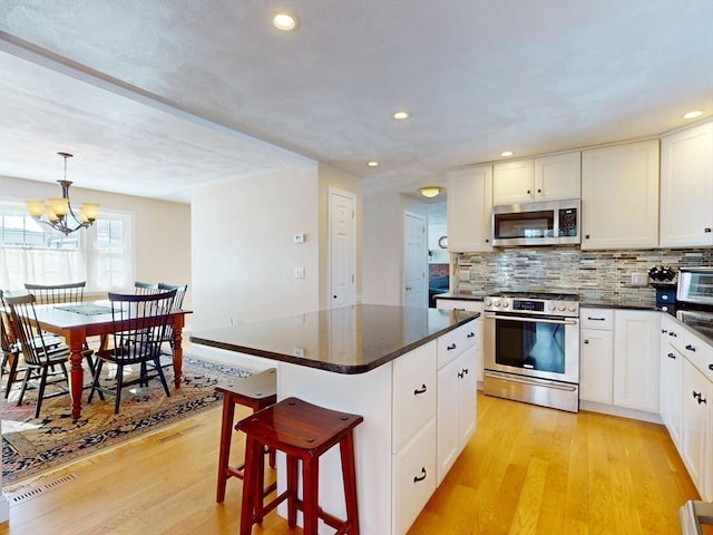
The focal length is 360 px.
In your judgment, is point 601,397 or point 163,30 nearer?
point 163,30

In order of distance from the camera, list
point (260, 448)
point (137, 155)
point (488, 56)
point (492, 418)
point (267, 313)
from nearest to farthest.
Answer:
point (260, 448) → point (488, 56) → point (492, 418) → point (137, 155) → point (267, 313)

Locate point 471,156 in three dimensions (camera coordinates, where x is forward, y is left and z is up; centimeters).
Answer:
(362, -116, 111)

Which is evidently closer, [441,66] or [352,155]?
[441,66]

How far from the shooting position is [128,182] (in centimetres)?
474

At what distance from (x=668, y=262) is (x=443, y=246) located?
23.7ft

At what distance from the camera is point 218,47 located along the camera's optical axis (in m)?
1.79

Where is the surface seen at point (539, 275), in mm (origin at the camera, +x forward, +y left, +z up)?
(3824, -1949, -89)

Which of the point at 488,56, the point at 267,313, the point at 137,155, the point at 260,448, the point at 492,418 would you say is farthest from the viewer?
the point at 267,313

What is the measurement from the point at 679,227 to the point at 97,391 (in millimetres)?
5310

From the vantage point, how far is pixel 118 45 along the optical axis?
1.78 meters

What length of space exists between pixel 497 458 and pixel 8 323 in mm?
4170

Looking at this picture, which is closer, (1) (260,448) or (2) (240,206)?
(1) (260,448)

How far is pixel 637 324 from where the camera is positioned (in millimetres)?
2871

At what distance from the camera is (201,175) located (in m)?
4.39

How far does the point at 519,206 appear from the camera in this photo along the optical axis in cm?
362

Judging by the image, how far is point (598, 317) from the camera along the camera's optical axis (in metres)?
3.02

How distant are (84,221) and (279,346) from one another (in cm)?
345

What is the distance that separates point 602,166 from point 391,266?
3.00 m

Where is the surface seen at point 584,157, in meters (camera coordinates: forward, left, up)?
(3.35, -2.12, 1.02)

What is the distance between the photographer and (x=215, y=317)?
4859 millimetres

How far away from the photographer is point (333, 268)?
4.11m

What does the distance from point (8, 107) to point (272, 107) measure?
1805 millimetres
